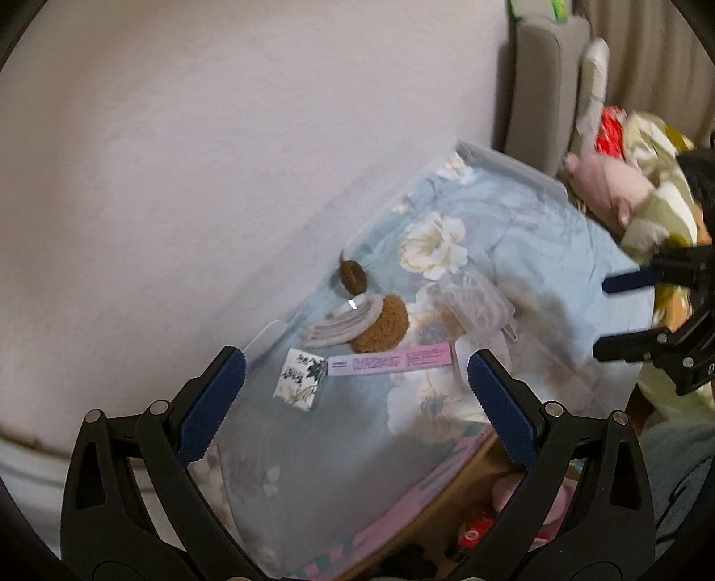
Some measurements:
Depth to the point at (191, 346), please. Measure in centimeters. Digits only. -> 22.1
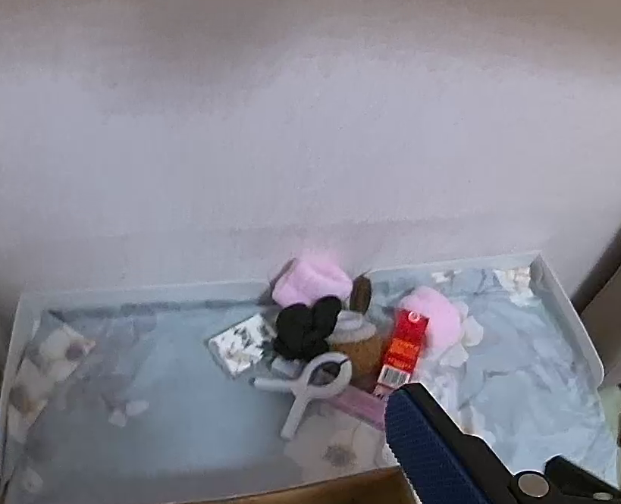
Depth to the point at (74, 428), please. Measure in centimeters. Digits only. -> 38.2
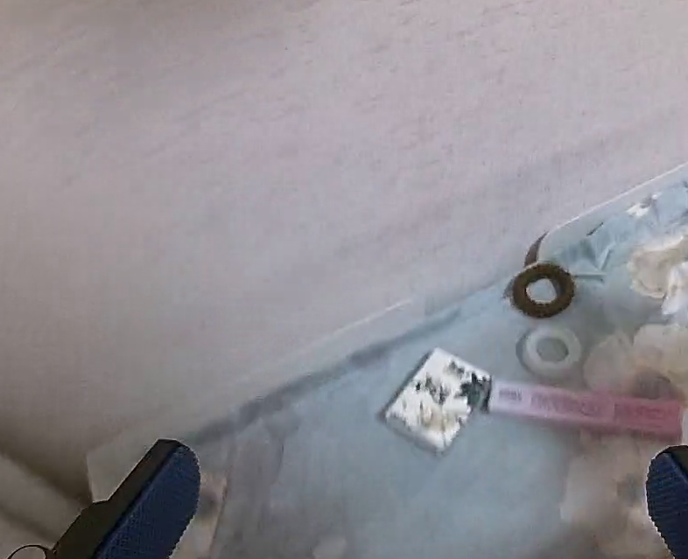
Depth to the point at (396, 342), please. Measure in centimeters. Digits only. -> 38.9
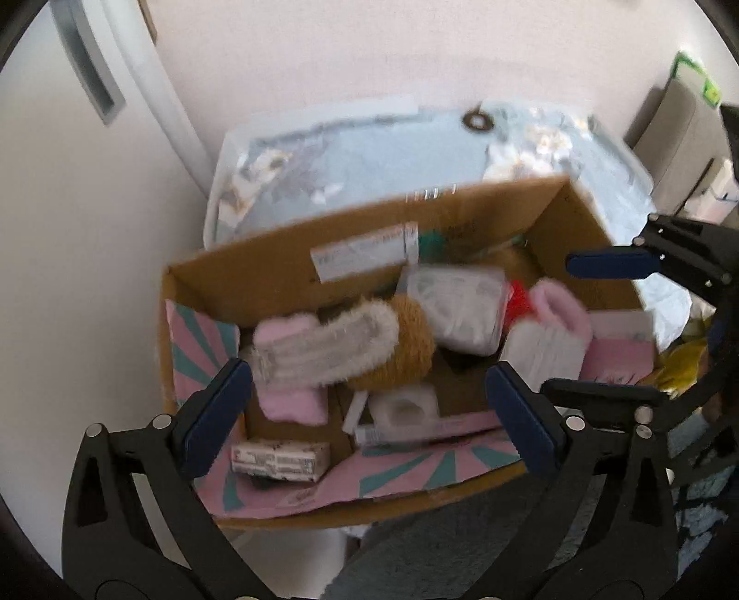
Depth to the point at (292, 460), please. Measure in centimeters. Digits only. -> 18.2
